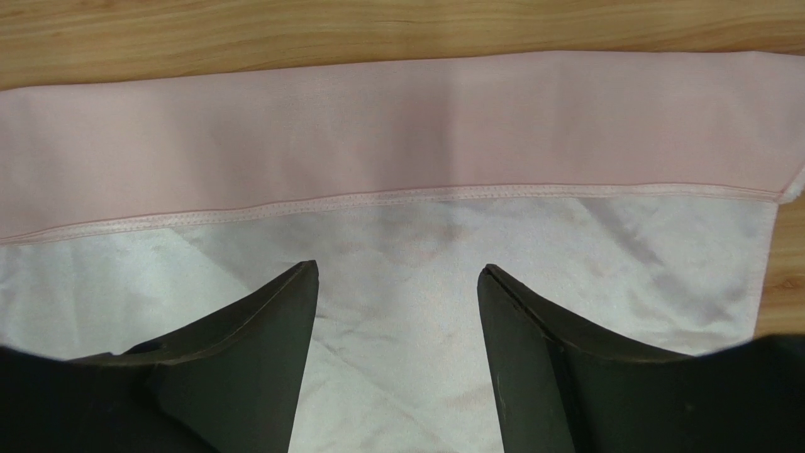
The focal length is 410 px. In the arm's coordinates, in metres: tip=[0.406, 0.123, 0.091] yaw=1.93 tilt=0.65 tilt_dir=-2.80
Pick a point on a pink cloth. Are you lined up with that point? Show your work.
Pink cloth: pixel (247, 145)
Going straight down, the gripper lands at: (396, 225)
Offset right in the picture ≈ -0.077 m
Offset up in the picture ≈ 0.044 m
Picture right, in the arm's axes = (cos(yaw), sin(yaw)) = (cos(1.93), sin(1.93)) = (-0.352, 0.936)
Picture up, in the arm's axes = (-sin(yaw), cos(yaw)) = (-0.936, -0.352)
Move = offset right × picture right + offset up × picture up = -0.077 × (-0.352, 0.936) + 0.044 × (-0.936, -0.352) = (-0.014, -0.088) m
Target = tip + move = (0.406, 0.123) + (-0.014, -0.088) = (0.392, 0.035) m
Length of the move = √((-0.014)² + (-0.088)²) = 0.089 m
Lined up (within 0.02 m)? 0.089 ≥ 0.02, so no
